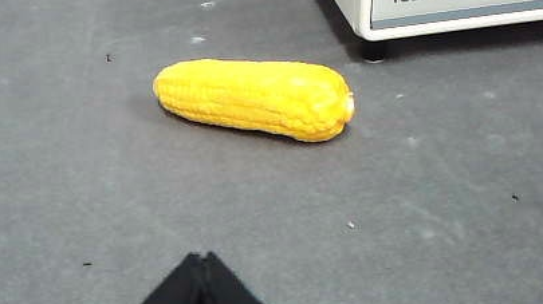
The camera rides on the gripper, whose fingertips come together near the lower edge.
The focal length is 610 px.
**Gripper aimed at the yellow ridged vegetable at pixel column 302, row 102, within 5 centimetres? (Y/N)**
N

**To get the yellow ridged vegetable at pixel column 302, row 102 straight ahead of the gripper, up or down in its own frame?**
You'd move down.

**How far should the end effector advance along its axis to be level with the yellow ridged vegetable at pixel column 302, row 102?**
I'd say 23.2 centimetres.

